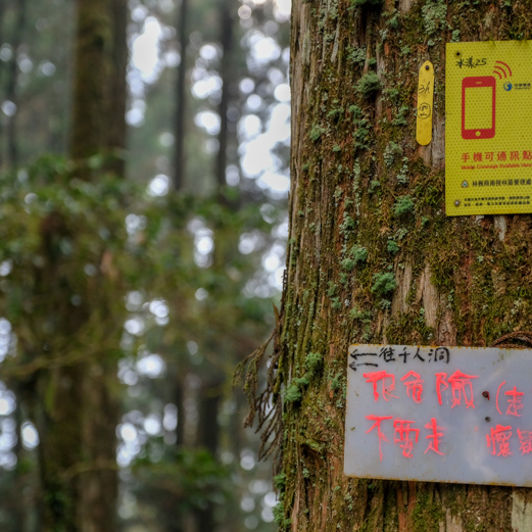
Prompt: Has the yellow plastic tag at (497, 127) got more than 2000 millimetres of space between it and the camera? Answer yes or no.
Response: No.

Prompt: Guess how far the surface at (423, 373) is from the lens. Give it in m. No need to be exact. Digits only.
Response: 1.15

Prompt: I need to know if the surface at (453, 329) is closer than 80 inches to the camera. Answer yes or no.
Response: Yes.

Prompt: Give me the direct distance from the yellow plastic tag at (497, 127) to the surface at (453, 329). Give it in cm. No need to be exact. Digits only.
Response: 24

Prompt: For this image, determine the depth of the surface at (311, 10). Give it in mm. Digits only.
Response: 1311

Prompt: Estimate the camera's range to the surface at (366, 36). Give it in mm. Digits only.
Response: 1239

